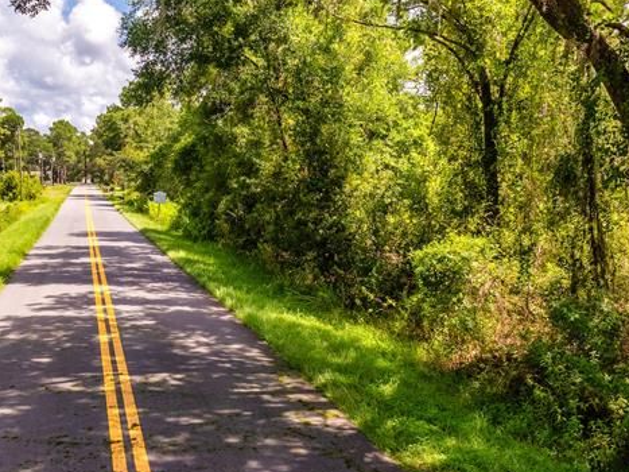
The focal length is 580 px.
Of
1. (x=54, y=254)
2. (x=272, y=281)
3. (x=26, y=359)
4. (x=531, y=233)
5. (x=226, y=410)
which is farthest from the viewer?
(x=54, y=254)

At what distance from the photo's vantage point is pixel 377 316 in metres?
11.5

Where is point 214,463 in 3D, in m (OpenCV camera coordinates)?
(-0.92, 2.07, 5.27)

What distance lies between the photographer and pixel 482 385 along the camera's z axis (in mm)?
7860

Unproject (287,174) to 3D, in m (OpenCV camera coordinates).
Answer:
(-0.74, -1.59, 15.08)

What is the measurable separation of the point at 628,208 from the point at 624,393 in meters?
4.25

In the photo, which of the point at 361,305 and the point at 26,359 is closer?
the point at 26,359

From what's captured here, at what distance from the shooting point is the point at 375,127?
14619mm

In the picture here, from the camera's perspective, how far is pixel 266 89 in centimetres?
1583

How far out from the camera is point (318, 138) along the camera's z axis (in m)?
13.8

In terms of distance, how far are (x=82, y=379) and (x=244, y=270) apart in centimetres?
950

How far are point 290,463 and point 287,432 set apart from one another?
724 millimetres

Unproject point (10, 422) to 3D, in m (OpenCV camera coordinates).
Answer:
(-3.19, 1.96, 5.77)

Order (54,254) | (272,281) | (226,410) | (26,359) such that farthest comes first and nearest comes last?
(54,254) > (272,281) > (26,359) > (226,410)

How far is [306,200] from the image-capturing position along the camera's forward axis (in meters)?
14.0

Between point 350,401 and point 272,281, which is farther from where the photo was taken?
point 272,281

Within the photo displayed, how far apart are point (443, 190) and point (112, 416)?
795cm

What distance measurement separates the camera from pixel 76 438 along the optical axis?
216 inches

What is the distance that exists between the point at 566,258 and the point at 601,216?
34.4 inches

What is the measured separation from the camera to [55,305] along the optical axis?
1135 cm

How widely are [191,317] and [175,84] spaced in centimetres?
946

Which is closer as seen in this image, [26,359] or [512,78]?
[26,359]

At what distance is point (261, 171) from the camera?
16416 mm
